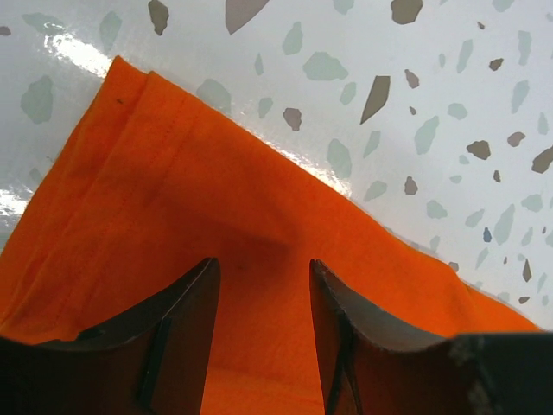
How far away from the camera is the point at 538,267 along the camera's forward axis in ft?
0.784

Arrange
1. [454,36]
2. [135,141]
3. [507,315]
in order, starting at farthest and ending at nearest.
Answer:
[507,315] → [454,36] → [135,141]

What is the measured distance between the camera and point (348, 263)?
174 millimetres

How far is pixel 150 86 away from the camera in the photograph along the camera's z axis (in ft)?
0.401

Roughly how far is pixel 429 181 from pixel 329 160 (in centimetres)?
6.5

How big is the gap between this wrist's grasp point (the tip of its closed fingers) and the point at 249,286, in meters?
0.020

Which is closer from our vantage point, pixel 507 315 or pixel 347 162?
pixel 347 162

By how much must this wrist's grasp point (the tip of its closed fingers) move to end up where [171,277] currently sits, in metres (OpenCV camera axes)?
(-0.041, 0.005, 0.000)

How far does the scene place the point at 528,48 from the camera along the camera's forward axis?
0.193 meters

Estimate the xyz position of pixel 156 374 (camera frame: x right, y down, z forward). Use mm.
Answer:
(-26, 34, 70)

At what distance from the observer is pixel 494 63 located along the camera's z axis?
187 mm

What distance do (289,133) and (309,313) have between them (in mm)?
92

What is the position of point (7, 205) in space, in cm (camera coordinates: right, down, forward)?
(-10.4, -0.2, 12.6)

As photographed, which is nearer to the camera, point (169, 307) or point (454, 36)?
point (169, 307)

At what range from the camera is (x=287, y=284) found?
168 mm

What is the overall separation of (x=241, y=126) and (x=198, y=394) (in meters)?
0.105

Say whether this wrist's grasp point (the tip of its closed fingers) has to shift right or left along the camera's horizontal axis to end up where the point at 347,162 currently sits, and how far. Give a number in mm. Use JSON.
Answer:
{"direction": "right", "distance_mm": 41}

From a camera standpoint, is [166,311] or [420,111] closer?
[166,311]

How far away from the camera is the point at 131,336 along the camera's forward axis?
6.7 centimetres

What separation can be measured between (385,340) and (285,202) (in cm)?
9.6

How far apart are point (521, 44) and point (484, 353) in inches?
8.84

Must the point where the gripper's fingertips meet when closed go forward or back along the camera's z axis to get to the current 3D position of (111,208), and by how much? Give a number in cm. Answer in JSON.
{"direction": "back", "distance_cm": 1.8}

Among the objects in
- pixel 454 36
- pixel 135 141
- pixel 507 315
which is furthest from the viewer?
pixel 507 315

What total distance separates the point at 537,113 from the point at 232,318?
0.718ft

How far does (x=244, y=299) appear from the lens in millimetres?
162

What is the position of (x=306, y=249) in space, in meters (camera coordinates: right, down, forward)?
(0.012, 0.019, 0.165)

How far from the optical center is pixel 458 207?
0.659 feet
